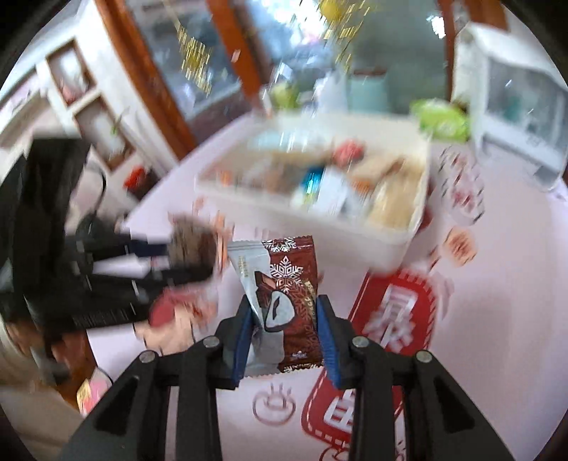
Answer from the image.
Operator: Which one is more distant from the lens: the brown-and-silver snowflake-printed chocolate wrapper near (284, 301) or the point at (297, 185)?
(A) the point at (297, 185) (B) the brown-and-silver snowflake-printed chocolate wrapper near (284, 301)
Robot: A
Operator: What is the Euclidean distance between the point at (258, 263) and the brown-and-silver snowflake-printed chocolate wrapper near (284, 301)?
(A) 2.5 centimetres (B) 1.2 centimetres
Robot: A
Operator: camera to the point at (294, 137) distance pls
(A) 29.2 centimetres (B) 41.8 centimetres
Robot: A
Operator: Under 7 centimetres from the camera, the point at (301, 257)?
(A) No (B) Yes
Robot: A
